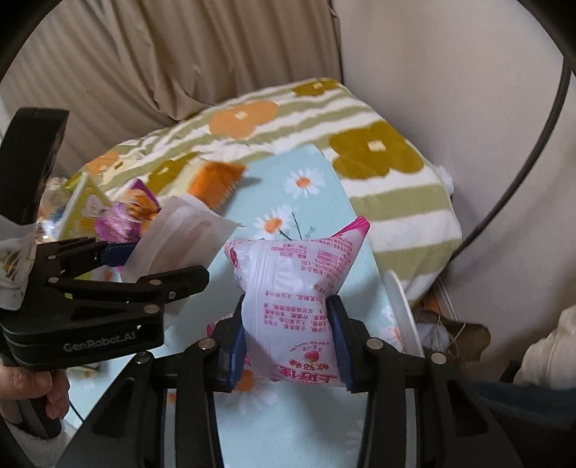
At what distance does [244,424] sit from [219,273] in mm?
158

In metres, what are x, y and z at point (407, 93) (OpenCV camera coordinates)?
(0.438, -0.550, 0.576)

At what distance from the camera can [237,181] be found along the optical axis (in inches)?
11.13

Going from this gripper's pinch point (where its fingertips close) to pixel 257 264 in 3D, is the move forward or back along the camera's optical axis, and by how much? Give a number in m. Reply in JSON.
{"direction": "back", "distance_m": 0.036}

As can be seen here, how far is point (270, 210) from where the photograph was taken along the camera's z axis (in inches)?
10.35

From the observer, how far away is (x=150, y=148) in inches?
34.86

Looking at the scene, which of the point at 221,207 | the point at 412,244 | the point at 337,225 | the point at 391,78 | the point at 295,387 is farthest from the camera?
the point at 391,78

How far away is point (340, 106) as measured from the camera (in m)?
0.670

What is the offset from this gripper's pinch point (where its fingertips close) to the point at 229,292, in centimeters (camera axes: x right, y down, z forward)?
(-6.0, 1.2, 8.7)

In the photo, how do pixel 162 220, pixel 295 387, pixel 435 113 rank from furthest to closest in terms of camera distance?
pixel 435 113 > pixel 295 387 > pixel 162 220

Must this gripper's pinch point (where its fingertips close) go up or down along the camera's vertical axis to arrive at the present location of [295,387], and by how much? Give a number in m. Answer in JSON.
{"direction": "down", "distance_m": 0.083}

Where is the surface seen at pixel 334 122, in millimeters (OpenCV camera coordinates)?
(153, -397, 631)

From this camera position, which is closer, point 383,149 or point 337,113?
point 383,149

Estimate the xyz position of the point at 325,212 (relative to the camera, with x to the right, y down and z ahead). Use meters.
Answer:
(0.042, -0.036, 0.243)

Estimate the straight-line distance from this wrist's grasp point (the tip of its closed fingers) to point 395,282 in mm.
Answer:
85

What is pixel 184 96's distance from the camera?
880 millimetres

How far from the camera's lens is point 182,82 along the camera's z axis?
84.5 cm

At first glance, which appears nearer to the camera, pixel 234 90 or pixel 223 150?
pixel 223 150

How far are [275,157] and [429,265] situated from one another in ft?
1.315

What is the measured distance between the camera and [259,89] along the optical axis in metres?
1.063

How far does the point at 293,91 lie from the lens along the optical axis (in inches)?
33.72

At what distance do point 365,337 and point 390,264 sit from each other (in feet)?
1.307

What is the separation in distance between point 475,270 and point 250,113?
0.994 m

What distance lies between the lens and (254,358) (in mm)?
100

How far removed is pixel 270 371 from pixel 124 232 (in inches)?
8.06

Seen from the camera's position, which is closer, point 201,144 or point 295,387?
point 295,387

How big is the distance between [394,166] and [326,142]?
0.214 m
